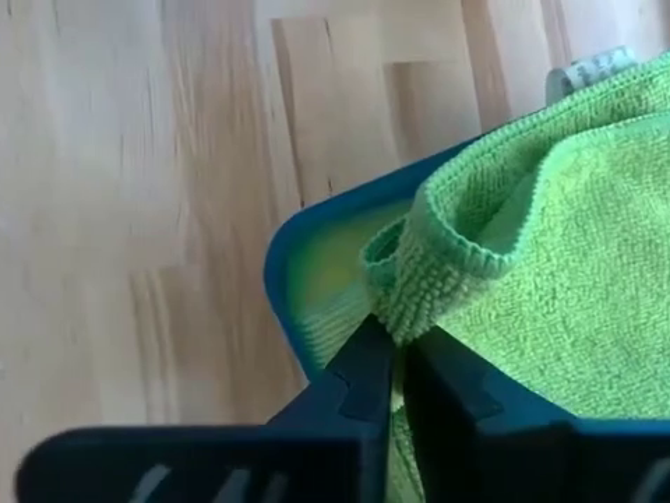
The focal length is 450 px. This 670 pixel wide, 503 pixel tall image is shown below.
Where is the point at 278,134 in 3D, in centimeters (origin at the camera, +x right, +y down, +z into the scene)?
(-2.4, -5.0, 19.3)

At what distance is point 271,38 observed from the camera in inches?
7.64

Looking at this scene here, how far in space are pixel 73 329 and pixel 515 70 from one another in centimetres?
22.7

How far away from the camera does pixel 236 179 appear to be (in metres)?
0.189

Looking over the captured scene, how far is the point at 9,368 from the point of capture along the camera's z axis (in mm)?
168

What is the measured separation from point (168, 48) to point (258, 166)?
2.33 inches

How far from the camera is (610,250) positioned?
5.04 inches

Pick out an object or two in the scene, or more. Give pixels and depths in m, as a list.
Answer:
- green towel (599, 239): 0.127 m

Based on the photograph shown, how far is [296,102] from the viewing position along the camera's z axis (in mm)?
195

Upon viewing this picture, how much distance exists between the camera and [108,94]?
17.9cm

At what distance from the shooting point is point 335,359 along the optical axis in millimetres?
77

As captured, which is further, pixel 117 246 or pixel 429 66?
pixel 429 66

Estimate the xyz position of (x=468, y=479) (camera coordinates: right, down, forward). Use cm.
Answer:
(1.8, 3.1, 5.9)

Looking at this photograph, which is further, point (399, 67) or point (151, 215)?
point (399, 67)

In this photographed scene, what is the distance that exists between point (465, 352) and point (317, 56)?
0.160m

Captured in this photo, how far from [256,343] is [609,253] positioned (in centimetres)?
13.3

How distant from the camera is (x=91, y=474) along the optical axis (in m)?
0.036
